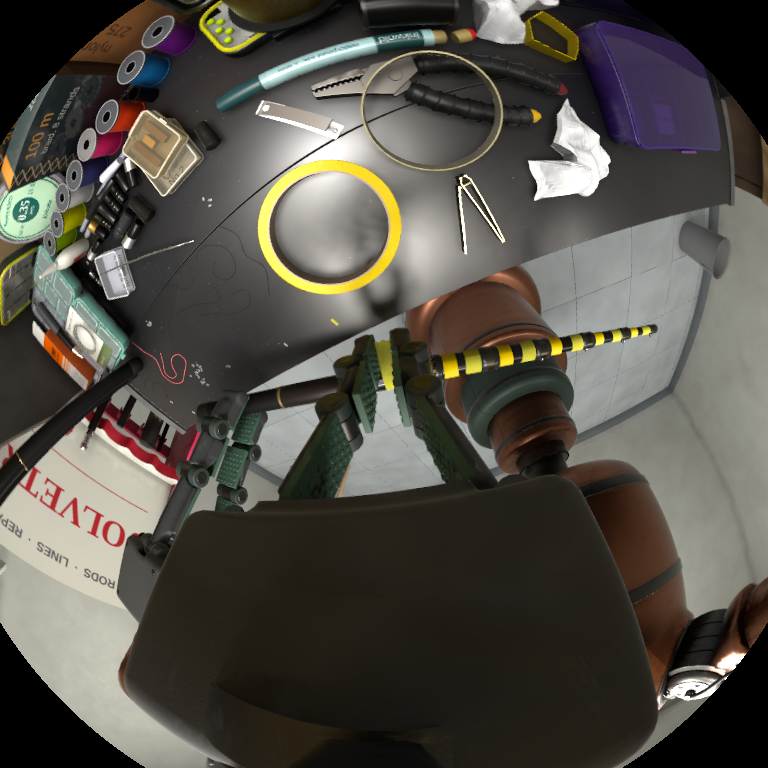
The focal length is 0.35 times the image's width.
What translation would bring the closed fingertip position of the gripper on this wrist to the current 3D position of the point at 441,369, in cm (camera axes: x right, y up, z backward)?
(3.9, -0.5, -1.5)

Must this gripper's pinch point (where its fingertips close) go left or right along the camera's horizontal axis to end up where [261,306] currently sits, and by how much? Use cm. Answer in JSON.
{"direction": "left", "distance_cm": 9.7}

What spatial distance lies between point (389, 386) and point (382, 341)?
0.03 meters

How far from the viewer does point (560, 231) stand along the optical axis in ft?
0.51

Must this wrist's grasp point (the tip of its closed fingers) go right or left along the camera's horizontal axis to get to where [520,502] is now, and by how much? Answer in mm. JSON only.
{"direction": "right", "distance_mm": 22}

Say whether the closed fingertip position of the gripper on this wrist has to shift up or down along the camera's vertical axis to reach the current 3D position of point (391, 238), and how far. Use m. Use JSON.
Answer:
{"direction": "up", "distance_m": 0.076}

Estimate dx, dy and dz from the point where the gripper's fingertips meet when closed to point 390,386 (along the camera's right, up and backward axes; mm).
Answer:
(4, -17, -23)

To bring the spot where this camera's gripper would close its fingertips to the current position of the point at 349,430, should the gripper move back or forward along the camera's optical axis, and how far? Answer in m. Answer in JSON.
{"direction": "back", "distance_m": 0.053}

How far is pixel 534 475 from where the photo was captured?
1.609 ft

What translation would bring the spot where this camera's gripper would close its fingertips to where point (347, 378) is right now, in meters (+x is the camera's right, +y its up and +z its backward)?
(-0.019, -0.012, 0.034)

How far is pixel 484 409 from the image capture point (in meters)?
0.58

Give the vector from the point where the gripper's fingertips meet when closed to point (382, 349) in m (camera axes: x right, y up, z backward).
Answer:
(-0.001, 0.008, -0.011)

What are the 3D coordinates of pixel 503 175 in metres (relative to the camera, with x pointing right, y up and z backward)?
(0.079, 0.137, -0.130)

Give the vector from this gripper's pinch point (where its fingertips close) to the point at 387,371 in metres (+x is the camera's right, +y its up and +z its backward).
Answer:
(0.002, -0.006, -0.015)

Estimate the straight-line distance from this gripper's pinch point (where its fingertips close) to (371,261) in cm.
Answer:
7.1

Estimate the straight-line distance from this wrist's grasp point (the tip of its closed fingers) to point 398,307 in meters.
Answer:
0.06

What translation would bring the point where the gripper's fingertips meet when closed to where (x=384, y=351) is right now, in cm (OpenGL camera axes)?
(0.0, 0.7, -1.2)

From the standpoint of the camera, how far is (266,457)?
5.911 ft
